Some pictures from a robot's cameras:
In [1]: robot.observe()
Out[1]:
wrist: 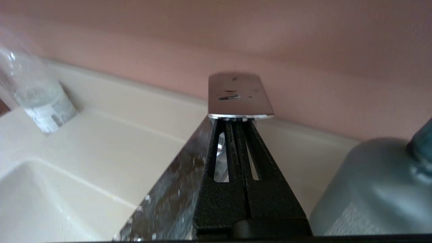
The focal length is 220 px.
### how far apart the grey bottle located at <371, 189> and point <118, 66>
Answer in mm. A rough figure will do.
roughly 326 mm

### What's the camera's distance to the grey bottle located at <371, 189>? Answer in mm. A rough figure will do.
Maybe 135 mm.

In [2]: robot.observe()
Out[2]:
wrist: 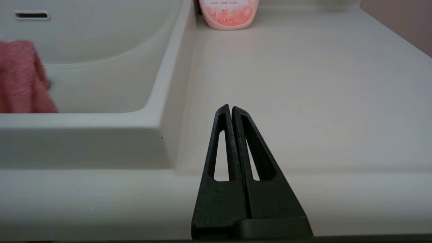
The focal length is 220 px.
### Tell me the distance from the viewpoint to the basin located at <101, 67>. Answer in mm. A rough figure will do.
Roughly 418 mm from the viewpoint.

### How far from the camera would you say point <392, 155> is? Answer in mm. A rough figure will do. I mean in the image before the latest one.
Close to 136 mm.

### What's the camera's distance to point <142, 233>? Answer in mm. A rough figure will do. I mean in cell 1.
It's 126 mm away.

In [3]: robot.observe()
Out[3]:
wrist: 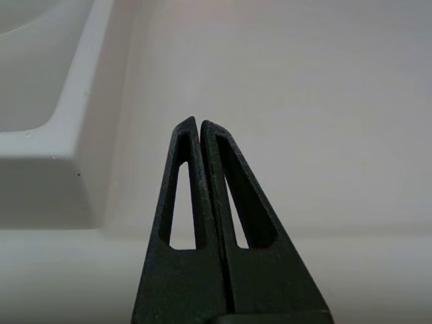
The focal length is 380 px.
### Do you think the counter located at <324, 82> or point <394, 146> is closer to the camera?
Closer: point <394, 146>

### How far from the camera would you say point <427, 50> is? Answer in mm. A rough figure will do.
Roughly 344 mm.

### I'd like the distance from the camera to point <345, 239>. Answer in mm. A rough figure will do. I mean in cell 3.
Looks like 207 mm.

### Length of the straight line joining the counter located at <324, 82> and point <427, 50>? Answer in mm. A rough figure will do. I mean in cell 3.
approx 111 mm

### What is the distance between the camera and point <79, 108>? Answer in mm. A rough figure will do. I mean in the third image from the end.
Estimated at 411 mm.

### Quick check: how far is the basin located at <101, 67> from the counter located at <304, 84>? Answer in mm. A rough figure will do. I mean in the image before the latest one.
Approximately 368 mm.

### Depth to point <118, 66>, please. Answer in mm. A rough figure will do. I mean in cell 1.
Point <118, 66> sits about 317 mm away.

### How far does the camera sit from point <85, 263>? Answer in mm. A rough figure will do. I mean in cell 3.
185 mm.

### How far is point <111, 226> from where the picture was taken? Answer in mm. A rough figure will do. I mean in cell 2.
175 mm, roughly.

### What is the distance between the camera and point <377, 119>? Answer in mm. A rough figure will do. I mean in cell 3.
It's 283 mm away.

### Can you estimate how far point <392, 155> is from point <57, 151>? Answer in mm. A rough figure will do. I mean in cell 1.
Straight line: 408 mm.

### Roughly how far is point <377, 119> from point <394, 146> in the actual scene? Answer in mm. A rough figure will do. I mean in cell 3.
Roughly 28 mm in a straight line.

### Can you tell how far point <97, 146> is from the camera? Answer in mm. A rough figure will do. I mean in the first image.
The camera is 336 mm from point <97, 146>.

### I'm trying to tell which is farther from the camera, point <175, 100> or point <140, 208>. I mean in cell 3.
I think point <175, 100>.

